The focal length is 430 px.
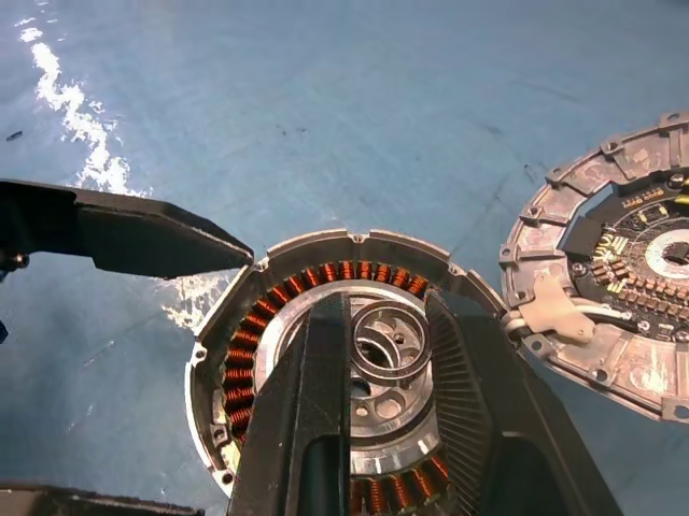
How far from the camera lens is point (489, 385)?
0.222ft

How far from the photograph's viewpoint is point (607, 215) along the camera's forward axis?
0.137 metres

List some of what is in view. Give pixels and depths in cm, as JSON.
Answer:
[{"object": "copper windings", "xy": [241, 367], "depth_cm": 13.4}]

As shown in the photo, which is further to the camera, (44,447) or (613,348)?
(44,447)

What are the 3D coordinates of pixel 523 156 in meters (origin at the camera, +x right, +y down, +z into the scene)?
(0.104, -0.058, 0.238)

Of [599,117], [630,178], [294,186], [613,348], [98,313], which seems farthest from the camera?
[599,117]

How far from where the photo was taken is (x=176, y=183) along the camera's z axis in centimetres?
22.3

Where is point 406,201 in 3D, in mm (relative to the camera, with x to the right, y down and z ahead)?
(34, -29, 217)

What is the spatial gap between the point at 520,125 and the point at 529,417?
234mm

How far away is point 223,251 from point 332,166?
0.358 feet

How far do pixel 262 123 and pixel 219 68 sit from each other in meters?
0.073

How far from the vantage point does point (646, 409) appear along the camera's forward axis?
0.329ft

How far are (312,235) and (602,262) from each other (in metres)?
0.092

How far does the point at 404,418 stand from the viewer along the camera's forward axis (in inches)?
4.95

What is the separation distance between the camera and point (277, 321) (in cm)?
14.0

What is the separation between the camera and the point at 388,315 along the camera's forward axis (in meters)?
0.138

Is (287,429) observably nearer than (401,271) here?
Yes

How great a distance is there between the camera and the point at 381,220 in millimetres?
209
